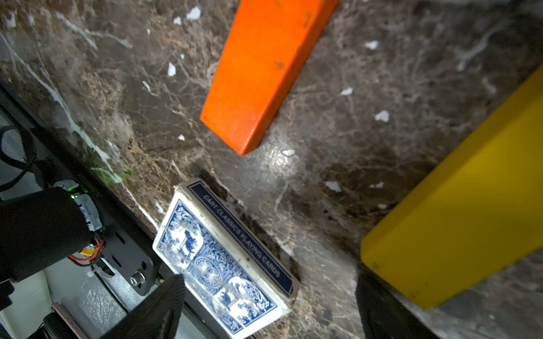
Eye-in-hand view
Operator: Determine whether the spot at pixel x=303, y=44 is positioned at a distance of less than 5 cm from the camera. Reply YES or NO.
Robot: NO.
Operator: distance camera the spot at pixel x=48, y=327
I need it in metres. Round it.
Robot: Looks like 0.38 m.
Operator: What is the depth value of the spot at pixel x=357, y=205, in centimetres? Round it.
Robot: About 9 cm from the camera.
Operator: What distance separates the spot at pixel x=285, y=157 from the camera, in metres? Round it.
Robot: Roughly 0.10 m from the viewpoint.
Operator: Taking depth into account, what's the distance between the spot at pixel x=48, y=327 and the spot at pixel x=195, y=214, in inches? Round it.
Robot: My estimate is 22 in.
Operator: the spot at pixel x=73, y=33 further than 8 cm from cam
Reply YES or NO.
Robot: YES.
